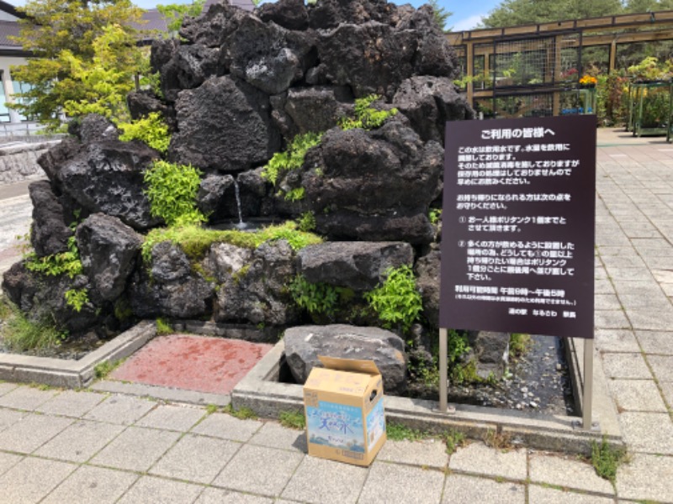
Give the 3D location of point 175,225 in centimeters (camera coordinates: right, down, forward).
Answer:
(-206, -34, 683)

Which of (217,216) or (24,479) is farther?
(217,216)

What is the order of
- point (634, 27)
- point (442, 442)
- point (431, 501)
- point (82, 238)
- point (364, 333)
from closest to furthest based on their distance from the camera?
point (431, 501) < point (442, 442) < point (364, 333) < point (82, 238) < point (634, 27)

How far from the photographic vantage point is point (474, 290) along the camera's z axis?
395 centimetres

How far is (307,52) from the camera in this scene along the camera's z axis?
22.5 feet

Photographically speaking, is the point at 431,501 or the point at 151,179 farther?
the point at 151,179

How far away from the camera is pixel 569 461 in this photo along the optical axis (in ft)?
12.2

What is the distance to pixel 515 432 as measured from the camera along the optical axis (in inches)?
154

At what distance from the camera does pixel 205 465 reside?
12.9 feet

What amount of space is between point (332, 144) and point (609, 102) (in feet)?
81.6

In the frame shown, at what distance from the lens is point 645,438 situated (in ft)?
12.7

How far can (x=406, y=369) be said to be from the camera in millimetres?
4914

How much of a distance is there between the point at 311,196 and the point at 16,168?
60.0 ft

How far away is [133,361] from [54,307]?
1498mm

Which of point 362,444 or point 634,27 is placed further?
point 634,27

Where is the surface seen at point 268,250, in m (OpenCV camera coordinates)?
(-0.73, -0.01, 5.75)

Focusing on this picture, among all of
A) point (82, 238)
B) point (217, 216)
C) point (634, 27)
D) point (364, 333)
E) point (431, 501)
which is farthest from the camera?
point (634, 27)

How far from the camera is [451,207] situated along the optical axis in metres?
4.03

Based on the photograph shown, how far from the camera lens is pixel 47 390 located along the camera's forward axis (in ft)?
17.1

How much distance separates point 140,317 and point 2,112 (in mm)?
31672

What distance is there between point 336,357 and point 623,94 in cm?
2537

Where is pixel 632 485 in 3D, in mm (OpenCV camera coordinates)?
(1896, 1502, 3434)

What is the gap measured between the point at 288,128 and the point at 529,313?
14.5ft
